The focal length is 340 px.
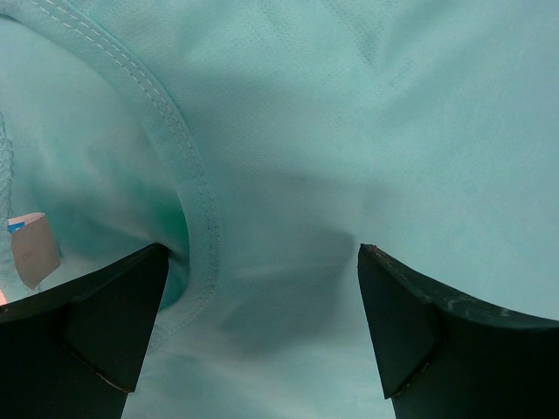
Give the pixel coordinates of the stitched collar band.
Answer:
(179, 167)

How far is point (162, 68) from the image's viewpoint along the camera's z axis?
0.372ft

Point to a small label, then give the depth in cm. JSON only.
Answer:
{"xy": [31, 249], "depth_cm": 12.5}

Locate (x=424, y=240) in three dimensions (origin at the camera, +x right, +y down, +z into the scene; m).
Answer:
(0.072, 0.013, 0.161)

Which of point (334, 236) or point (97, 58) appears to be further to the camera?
point (334, 236)

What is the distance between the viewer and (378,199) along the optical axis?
146mm

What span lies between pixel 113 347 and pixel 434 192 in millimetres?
139

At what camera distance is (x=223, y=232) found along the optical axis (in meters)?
0.138

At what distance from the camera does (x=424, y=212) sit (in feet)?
0.509

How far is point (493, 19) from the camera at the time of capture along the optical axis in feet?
0.418

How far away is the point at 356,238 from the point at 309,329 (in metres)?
0.051

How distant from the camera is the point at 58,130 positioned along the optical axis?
0.383 ft

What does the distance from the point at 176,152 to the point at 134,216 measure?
30mm

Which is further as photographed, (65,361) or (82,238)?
(82,238)

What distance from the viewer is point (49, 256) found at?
0.130 metres

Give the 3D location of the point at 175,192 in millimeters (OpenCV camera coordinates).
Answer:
(-36, -8, 128)

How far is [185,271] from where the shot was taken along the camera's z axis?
0.468 feet

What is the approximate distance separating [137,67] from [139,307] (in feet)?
0.267

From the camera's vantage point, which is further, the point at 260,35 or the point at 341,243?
the point at 341,243
